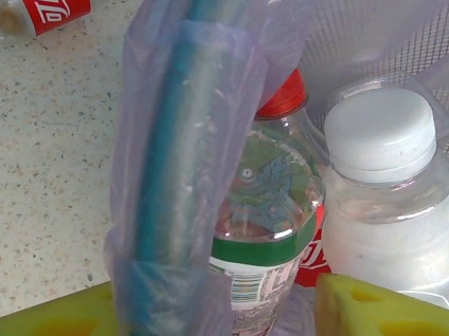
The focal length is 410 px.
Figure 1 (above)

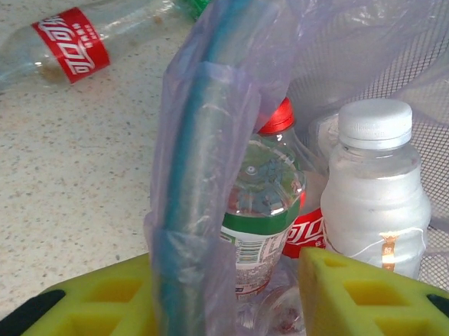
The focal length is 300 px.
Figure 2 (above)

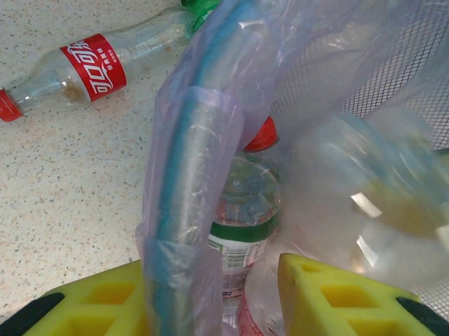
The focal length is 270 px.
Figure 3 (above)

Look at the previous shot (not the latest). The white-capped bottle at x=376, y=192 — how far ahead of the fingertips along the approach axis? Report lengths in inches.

2.9 in

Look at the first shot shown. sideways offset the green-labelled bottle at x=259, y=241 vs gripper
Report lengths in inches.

right by 0.3 in

